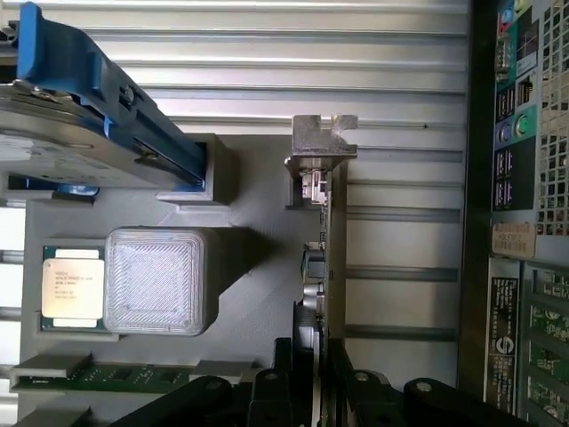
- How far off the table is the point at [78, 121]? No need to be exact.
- It's 13 cm up.
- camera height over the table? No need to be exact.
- The camera is at 22 cm.
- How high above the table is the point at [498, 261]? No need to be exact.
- It's 2 cm up.
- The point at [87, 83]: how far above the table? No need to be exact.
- Its height is 15 cm.
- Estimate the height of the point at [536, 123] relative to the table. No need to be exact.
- It's 6 cm up.
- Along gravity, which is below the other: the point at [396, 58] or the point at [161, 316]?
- The point at [396, 58] is lower.
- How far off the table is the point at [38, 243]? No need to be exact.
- It's 0 cm up.
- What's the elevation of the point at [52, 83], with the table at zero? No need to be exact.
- Its height is 15 cm.
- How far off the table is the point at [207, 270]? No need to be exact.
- Its height is 14 cm.
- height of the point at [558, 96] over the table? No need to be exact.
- It's 7 cm up.
